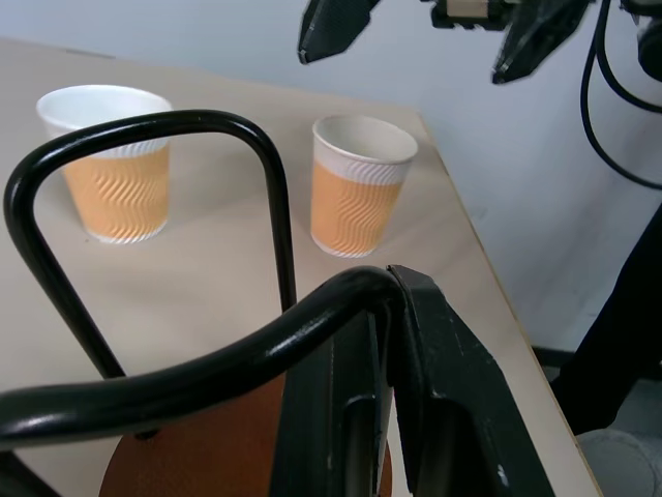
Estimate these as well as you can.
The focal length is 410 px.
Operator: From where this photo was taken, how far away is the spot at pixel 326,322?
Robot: 6.1 cm
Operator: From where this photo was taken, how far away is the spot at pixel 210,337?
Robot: 22.7 cm
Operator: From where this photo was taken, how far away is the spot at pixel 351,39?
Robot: 16.9 cm
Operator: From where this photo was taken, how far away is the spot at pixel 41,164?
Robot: 8.8 cm
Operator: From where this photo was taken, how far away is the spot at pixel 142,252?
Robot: 27.3 cm
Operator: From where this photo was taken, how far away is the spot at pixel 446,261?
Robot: 32.1 cm
